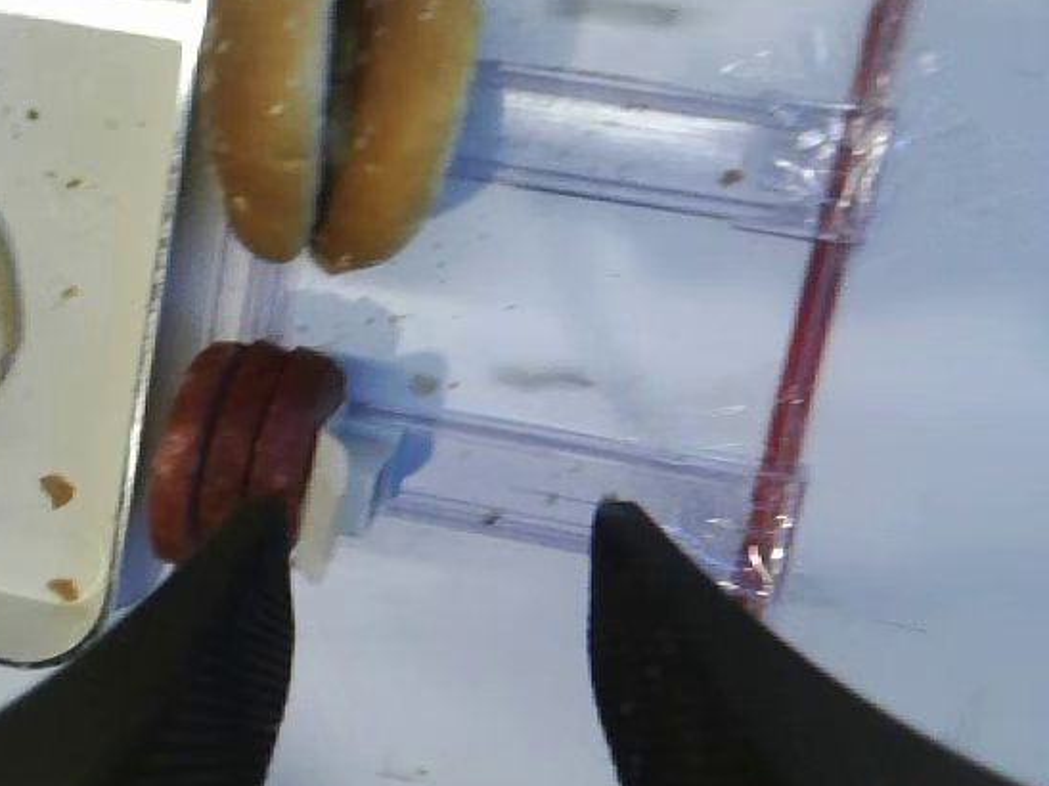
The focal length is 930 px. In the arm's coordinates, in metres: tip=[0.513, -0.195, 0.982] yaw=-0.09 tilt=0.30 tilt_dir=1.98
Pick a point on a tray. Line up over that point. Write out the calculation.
Tray: at (12, 20)
Going straight down, the gripper lands at: (517, 334)
Offset right in the picture ≈ -0.158 m
Offset up in the picture ≈ 0.096 m
Picture right, in the arm's axes = (cos(yaw), sin(yaw)) = (cos(-0.09), sin(-0.09)) = (0.996, -0.090)
Picture up, in the arm's axes = (-sin(yaw), cos(yaw)) = (0.090, 0.996)
Move = offset right * picture right + offset up * picture up = -0.158 * (0.996, -0.090) + 0.096 * (0.090, 0.996) = (-0.149, 0.110) m
Target = tip + move = (0.513, -0.195) + (-0.149, 0.110) = (0.364, -0.085) m
Length of the move = sqrt((-0.149)^2 + 0.110^2) = 0.185 m
Lined up before the move (within 0.02 m)? 0.185 >= 0.02, so no
